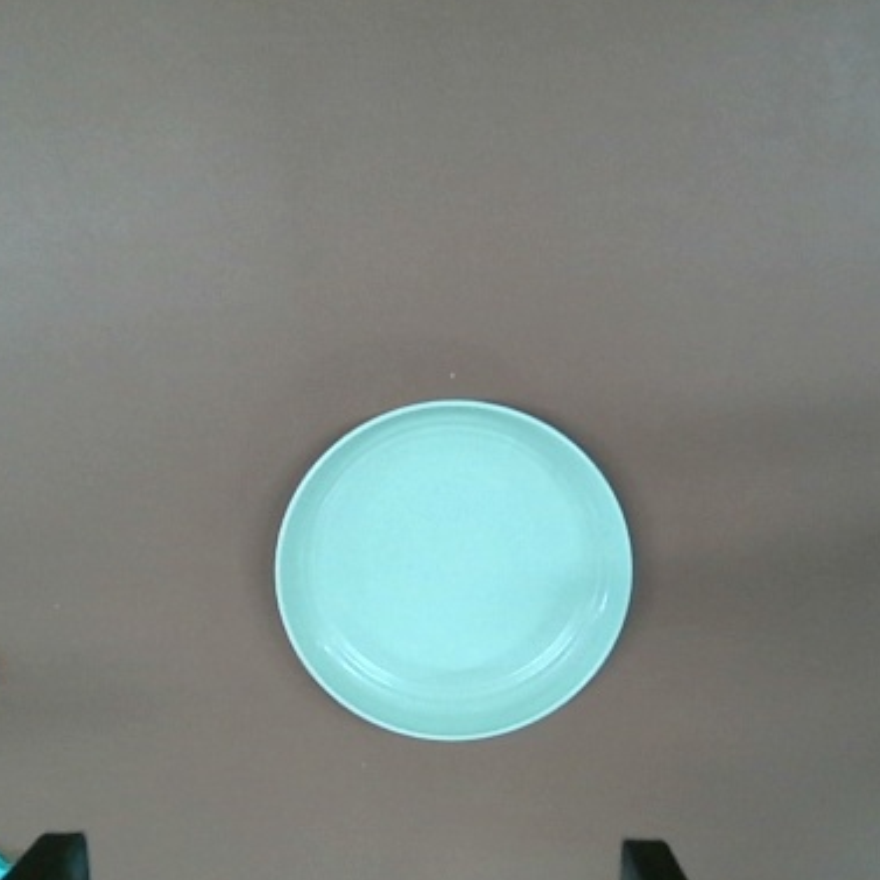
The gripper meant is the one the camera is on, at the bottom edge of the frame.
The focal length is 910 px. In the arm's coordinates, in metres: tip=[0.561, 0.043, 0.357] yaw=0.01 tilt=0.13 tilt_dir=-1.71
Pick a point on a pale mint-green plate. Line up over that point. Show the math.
Pale mint-green plate: at (451, 540)
Spot straight below the gripper: (409, 485)
Error right in the image: about 0.024 m
Error up in the image: about -0.032 m
Image right, in the arm's axes = (cos(yaw), sin(yaw)) = (cos(0.01), sin(0.01)) = (1.000, 0.010)
Image up, in the arm's axes = (-sin(yaw), cos(yaw)) = (-0.010, 1.000)
Move = error right * image right + error up * image up = 0.024 * (1.000, 0.010) + (-0.032) * (-0.010, 1.000) = (0.024, -0.032) m
Goal = tip + move = (0.561, 0.043) + (0.024, -0.032) = (0.585, 0.011) m
Distance to move = sqrt(0.024^2 + (-0.032)^2) = 0.040 m
Already lined up (within 0.02 m)? 0.040 >= 0.02, so no
